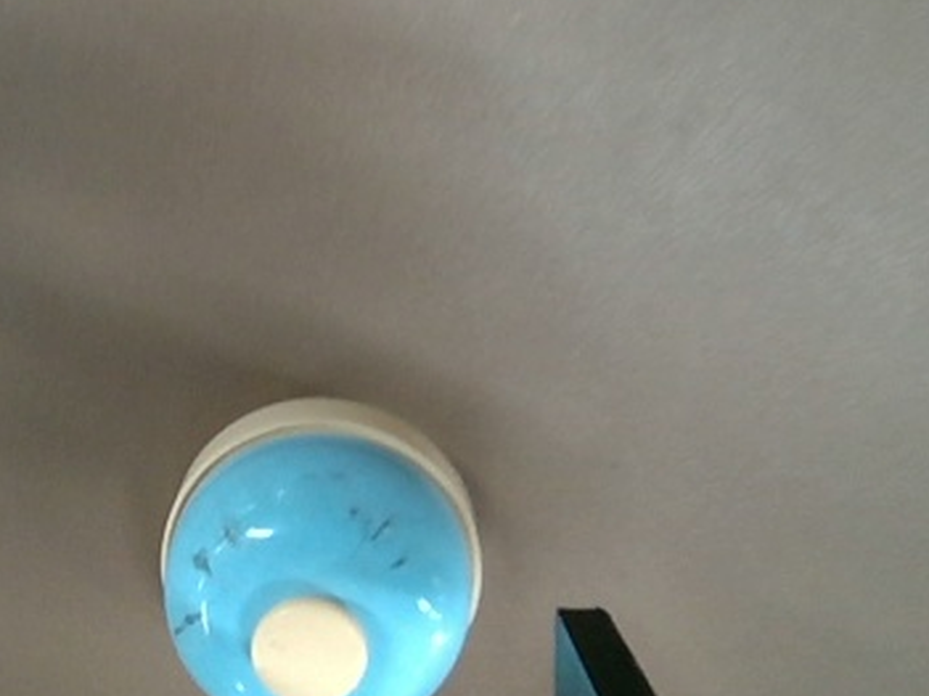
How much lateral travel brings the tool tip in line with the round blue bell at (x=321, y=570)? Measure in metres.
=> 0.011 metres right
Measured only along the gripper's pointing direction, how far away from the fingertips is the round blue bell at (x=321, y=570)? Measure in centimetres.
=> 0.9 centimetres
